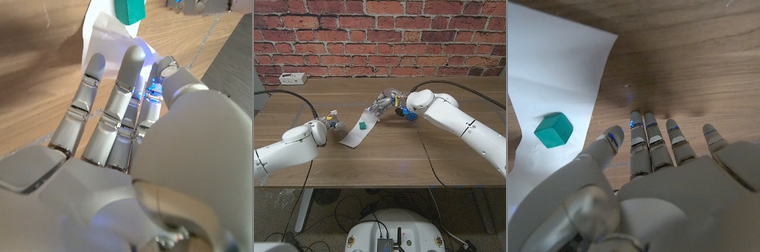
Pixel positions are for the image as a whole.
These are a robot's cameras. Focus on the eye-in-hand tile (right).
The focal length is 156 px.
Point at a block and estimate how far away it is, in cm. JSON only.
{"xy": [554, 131], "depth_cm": 15.9}
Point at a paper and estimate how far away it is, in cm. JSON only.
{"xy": [550, 66], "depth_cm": 12.7}
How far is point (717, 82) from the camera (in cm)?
16.4
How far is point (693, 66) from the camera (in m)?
0.144
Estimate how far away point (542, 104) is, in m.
0.158
